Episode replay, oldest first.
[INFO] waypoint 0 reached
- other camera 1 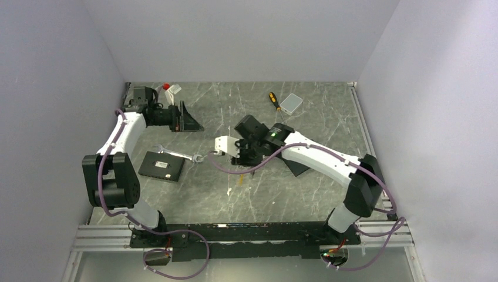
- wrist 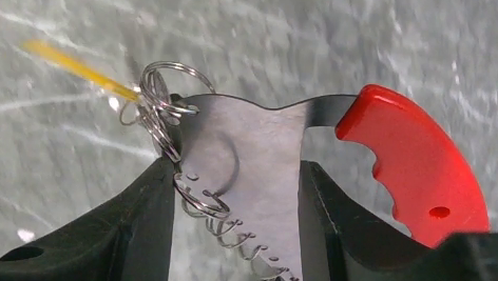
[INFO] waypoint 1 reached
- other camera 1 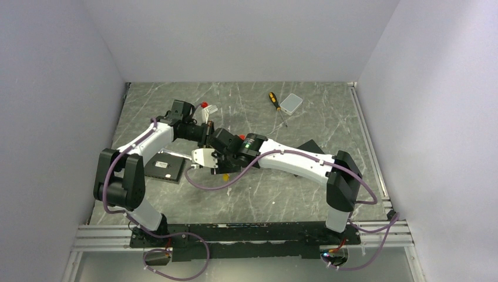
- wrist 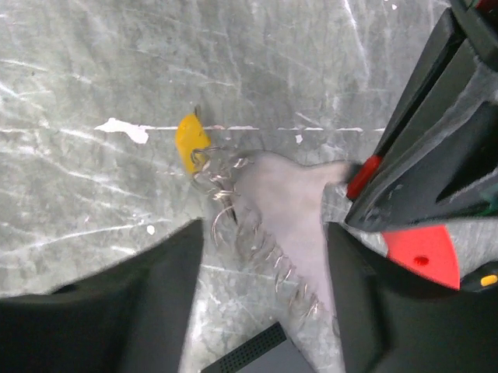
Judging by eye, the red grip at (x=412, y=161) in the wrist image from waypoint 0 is 137 mm from the camera.
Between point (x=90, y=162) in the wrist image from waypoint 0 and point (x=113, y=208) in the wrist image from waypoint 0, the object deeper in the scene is point (x=90, y=162) in the wrist image from waypoint 0.
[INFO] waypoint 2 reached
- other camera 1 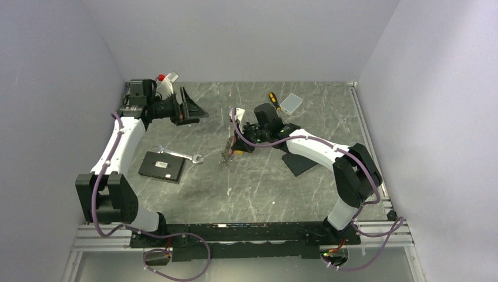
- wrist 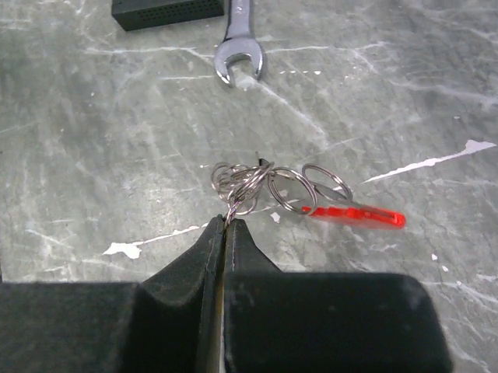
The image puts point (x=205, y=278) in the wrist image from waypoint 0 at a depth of 346 mm.
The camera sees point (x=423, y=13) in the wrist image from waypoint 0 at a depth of 288 mm.
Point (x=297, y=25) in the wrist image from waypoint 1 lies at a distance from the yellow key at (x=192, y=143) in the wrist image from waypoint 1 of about 116 mm.
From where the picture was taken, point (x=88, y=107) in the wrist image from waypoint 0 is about 269 mm away.
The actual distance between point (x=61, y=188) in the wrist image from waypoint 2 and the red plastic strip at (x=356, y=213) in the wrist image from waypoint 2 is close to 260 mm.
